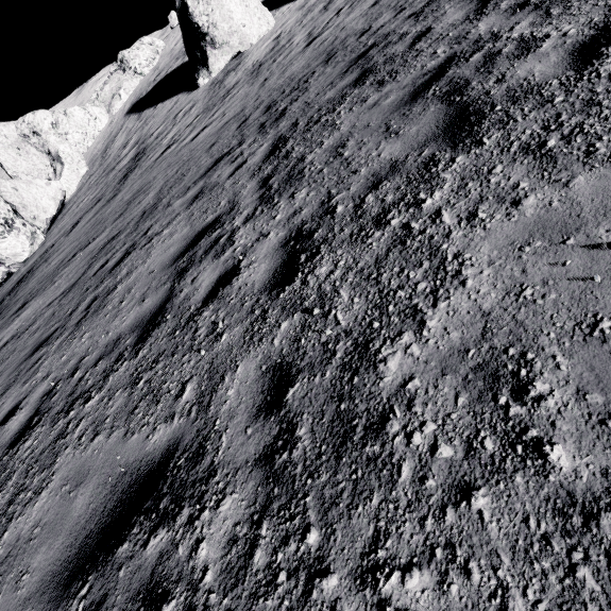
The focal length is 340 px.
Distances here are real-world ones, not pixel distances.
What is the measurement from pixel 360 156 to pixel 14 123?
45519 mm

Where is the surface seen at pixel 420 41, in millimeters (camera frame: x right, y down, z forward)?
(1992, -4548, 5953)

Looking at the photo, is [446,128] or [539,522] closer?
[539,522]

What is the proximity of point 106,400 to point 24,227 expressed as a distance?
2446 cm

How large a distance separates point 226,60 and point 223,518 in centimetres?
2476

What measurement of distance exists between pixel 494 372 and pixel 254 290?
7.84ft

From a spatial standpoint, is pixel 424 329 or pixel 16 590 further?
pixel 16 590

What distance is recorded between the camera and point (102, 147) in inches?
1292

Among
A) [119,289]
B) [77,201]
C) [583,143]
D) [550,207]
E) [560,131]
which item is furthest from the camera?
[77,201]

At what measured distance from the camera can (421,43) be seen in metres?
5.88

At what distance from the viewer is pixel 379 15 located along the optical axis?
970cm

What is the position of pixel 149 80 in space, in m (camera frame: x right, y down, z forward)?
(-14.95, -21.54, 33.55)

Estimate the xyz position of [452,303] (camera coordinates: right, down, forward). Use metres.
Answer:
(0.88, -0.01, 2.01)

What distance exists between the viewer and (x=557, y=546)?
1122mm

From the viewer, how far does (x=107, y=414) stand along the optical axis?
347cm

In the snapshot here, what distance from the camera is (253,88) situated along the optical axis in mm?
13695

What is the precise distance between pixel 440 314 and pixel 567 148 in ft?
5.01

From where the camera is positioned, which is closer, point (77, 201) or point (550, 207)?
point (550, 207)

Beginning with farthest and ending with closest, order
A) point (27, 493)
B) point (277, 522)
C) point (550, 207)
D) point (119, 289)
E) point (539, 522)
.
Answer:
1. point (119, 289)
2. point (27, 493)
3. point (550, 207)
4. point (277, 522)
5. point (539, 522)

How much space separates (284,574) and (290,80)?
40.3 ft

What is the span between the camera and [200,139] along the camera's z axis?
42.0 feet

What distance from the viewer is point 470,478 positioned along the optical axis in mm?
1388

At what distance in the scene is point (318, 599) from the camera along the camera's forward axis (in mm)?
1414
